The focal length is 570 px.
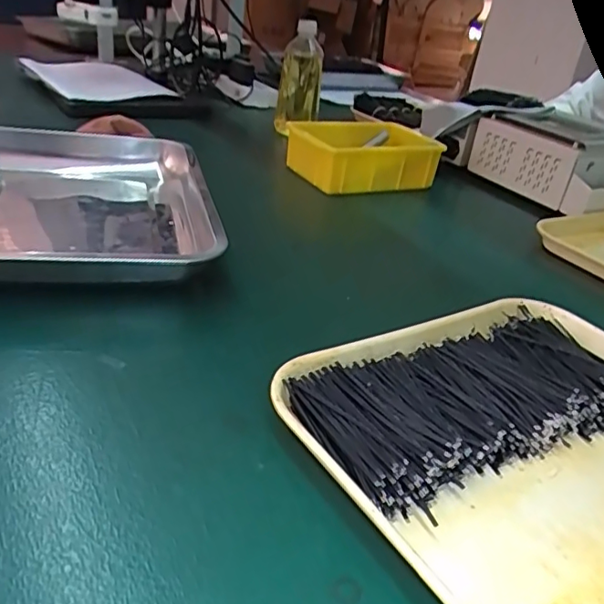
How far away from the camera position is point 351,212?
76.8 cm

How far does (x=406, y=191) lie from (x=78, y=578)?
649 mm

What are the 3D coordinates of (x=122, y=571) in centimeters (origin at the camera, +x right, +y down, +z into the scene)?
(-8.1, 12.2, 26.0)

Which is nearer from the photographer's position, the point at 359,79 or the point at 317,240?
the point at 317,240

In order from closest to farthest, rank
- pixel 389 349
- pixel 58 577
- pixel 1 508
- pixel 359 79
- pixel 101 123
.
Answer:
pixel 58 577
pixel 1 508
pixel 389 349
pixel 101 123
pixel 359 79

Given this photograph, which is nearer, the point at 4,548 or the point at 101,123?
the point at 4,548

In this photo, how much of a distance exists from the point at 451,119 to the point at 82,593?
2.646 feet

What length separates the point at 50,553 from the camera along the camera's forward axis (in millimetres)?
264

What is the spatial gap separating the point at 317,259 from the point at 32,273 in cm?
41.1

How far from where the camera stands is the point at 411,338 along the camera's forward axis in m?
0.632

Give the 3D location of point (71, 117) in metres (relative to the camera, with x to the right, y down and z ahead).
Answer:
(-0.365, -0.293, 0.910)

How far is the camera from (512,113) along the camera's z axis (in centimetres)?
83.8

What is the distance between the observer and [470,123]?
85.6 cm

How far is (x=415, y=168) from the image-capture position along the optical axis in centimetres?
77.9

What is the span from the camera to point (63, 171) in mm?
684

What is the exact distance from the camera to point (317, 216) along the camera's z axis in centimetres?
75.8

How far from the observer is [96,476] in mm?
305

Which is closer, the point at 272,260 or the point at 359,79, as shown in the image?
the point at 272,260

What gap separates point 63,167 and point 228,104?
1.522ft

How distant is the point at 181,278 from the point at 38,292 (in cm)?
11.1

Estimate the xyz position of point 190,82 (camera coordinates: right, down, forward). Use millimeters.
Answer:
(-214, -420, 1098)

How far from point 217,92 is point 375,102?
12.93 inches

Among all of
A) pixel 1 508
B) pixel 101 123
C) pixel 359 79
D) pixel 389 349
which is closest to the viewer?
pixel 1 508
